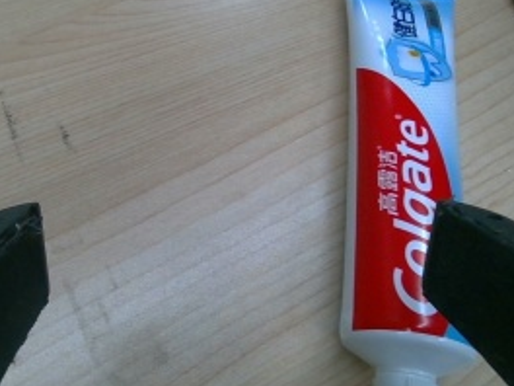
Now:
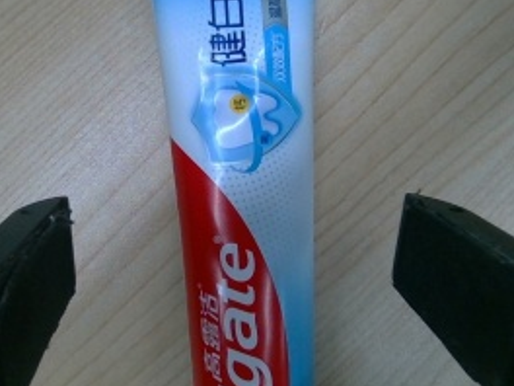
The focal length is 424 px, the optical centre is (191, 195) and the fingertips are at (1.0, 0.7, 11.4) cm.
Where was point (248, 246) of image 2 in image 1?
[423, 125]
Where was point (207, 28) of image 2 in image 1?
[391, 18]
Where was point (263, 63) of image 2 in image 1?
[428, 41]
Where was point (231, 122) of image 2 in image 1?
[409, 59]
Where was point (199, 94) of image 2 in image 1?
[386, 44]
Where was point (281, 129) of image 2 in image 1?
[441, 74]
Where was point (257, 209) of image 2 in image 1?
[429, 107]
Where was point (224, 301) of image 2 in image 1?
[403, 155]
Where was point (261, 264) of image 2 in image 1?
[433, 138]
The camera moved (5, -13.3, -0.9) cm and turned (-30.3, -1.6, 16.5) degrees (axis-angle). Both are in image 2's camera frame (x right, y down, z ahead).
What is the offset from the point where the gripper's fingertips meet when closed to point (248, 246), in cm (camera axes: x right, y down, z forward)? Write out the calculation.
Same point in image 1: (423, 125)
Lens distortion: small
Without the rotation = (423, 125) rotated by (30.3, 1.6, -16.5) degrees = (442, -260)
Disparity in y = -260 − 246 = -506 px
Pixels from centre = -260 − 195 = -455 px
Depth = (focal length × move down − pixels from centre × move ahead) ÷ disparity = (424 × (-13.3) − (-455) × (-0.9)) ÷ (-506) = (-5639.2 − 409.5) ÷ (-506) = -6048.7 ÷ (-506) = 12.0 cm
Right of the camera = (x − centre x) × depth ÷ focal length = (248 − 191) × 12.0 ÷ 424 = 1.6 cm
Down from the camera = (y − centre y) × depth ÷ focal length = (246 − 195) × 12.0 ÷ 424 = 1.4 cm
From the fingertips = (right, down, depth) − fingertips = (1.6, 1.4, 12.0) − (1.0, 0.7, 11.4) = (0.6, 0.7, 0.6) cm
If I closed now, would that point be between the fingertips? yes
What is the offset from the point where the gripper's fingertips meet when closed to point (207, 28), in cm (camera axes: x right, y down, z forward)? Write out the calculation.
Same point in image 1: (391, 18)
Lens distortion: small
Without the rotation = (391, 18) rotated by (30.3, 1.6, -16.5) degrees = (392, -478)
Disparity in y = -478 − 28 = -506 px
Pixels from centre = -478 − 195 = -673 px
Depth = (focal length × move down − pixels from centre × move ahead) ÷ disparity = (424 × (-13.3) − (-673) × (-0.9)) ÷ (-506) = (-5639.2 − 605.7) ÷ (-506) = -6244.9 ÷ (-506) = 12.3 cm
Right of the camera = (x − centre x) × depth ÷ focal length = (207 − 191) × 12.3 ÷ 424 = 0.5 cm
Down from the camera = (y − centre y) × depth ÷ focal length = (28 − 195) × 12.3 ÷ 424 = -4.8 cm
From the fingertips = (right, down, depth) − fingertips = (0.5, -4.8, 12.3) − (1.0, 0.7, 11.4) = (-0.5, -5.5, 0.9) cm
If I closed now, would that point be between the fingertips? no
